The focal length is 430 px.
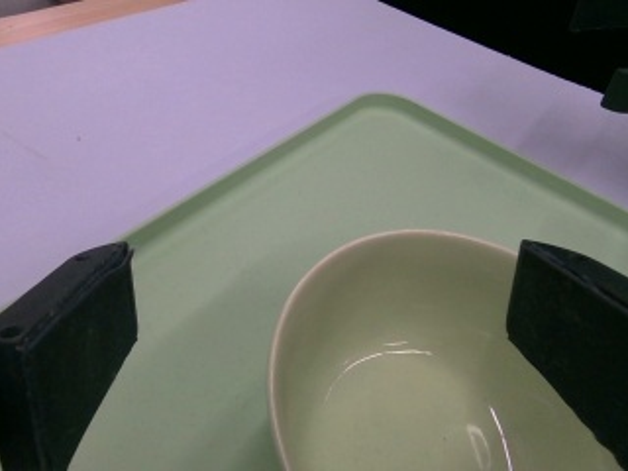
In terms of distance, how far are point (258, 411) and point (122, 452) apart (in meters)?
0.05

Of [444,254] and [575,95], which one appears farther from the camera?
[575,95]

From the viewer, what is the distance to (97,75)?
0.31 m

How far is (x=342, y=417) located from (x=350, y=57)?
329 mm

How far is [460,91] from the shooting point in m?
0.39

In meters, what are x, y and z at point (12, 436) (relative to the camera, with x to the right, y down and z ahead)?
(-0.043, 0.029, 0.057)

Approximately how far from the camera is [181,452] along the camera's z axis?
0.503ft

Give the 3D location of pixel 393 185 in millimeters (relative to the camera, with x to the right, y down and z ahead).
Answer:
(51, -33, 283)

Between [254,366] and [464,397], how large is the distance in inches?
3.60

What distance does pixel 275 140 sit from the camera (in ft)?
0.96

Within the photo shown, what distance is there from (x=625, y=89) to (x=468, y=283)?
163 millimetres

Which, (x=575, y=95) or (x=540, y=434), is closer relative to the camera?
(x=540, y=434)

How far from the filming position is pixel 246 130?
11.61 inches

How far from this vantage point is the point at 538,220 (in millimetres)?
287

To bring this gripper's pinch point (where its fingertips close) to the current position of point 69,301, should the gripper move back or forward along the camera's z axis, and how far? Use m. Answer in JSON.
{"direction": "back", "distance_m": 0.048}

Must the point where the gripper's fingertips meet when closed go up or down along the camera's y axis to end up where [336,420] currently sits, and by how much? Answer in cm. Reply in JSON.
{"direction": "down", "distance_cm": 6.7}

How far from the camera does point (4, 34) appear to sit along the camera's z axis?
35.6cm

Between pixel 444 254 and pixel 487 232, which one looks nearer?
pixel 444 254

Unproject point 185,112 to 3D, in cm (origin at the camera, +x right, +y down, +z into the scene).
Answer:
(-9.1, -8.7, 29.5)

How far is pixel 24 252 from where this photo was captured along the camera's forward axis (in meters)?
0.20

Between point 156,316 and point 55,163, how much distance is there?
0.12 meters

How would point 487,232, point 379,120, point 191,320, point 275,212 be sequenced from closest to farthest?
point 191,320 → point 275,212 → point 487,232 → point 379,120

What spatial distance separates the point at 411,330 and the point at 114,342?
14.1 centimetres

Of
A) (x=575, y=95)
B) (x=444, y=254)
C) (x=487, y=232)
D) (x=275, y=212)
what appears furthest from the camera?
(x=575, y=95)

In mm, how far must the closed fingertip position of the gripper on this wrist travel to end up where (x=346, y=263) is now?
43

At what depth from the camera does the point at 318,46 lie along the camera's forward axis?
1.330 feet

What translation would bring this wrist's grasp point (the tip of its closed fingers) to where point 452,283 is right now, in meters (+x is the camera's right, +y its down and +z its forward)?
(0.055, 0.012, 0.061)
